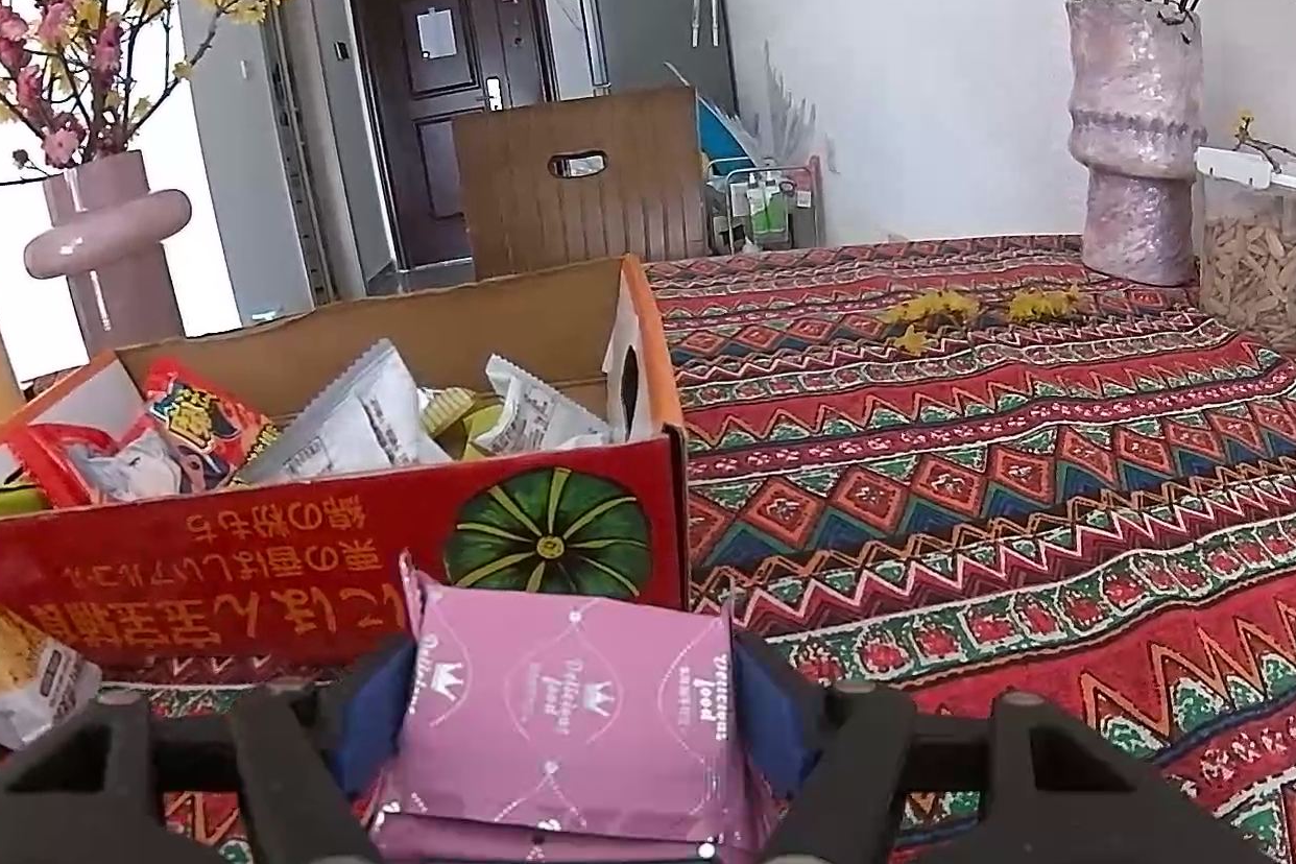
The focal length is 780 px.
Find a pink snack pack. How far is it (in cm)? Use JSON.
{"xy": [549, 714], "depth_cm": 11.0}
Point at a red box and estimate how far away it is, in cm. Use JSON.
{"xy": [270, 568], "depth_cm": 21.9}
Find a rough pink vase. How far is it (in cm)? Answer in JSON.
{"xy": [1134, 105], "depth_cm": 43.7}
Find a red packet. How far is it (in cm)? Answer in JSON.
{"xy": [207, 426], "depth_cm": 34.0}
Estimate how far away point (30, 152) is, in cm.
46.5
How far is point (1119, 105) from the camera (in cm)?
44.9
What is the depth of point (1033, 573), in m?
0.227
